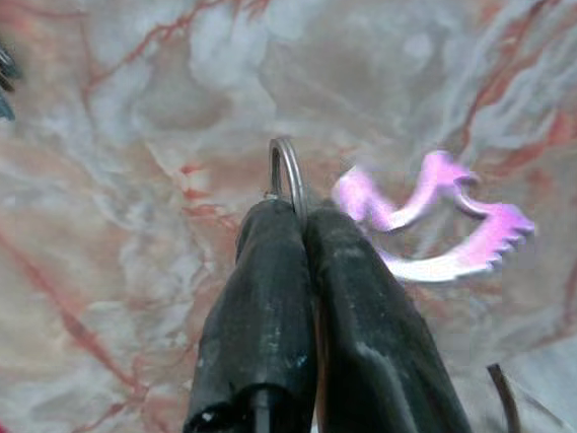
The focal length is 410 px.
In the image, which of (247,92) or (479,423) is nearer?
(247,92)

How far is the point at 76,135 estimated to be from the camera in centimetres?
30.4

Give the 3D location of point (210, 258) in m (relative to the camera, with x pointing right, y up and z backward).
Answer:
(-0.076, -0.040, -0.396)

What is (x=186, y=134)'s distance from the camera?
0.325 meters

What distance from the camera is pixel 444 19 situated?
332 millimetres

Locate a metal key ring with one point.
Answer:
(288, 174)

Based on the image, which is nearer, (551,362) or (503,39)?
(503,39)

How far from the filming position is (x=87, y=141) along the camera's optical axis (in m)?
0.308

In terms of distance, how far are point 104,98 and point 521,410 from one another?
0.935 metres

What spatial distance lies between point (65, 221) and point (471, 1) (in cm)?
37.6

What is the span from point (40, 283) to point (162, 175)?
0.156 metres

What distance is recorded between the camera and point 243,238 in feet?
0.280

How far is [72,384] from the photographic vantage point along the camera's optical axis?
0.443 meters

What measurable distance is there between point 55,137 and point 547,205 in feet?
1.654

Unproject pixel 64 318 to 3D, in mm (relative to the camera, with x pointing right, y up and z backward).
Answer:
(-219, -100, -392)

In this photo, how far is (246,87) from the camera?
0.318 meters

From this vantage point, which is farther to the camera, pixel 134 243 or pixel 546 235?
pixel 546 235

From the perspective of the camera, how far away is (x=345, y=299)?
6.2 centimetres
